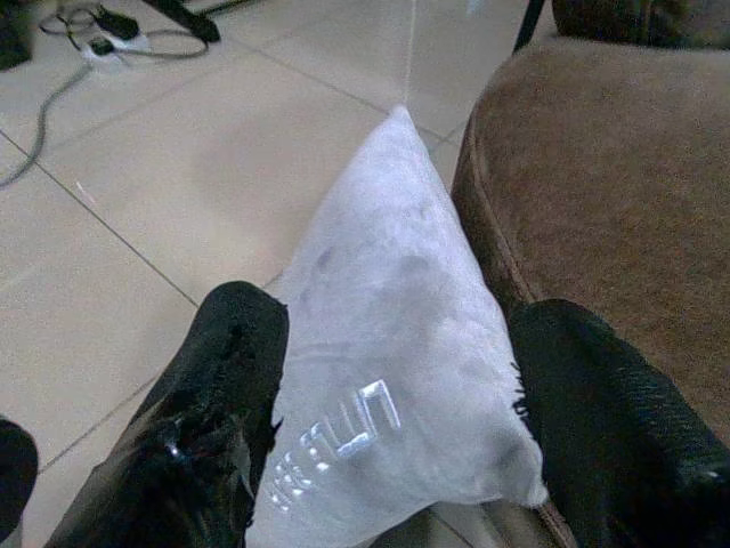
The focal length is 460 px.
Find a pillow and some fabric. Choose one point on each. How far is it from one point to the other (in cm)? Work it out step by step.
Pillow: at (396, 399), depth: about 21.2 cm
Fabric: at (591, 193), depth: about 25.5 cm
Gap across the image: about 15.0 cm
Depth gap = 25.5 - 21.2 = 4.3 cm
Distance = sqrt(gap across the image^2 + depth gap^2) = sqrt(15.0^2 + 4.3^2) = 15.6 cm
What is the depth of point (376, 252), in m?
0.262
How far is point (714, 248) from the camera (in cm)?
21.7
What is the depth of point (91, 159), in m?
0.849
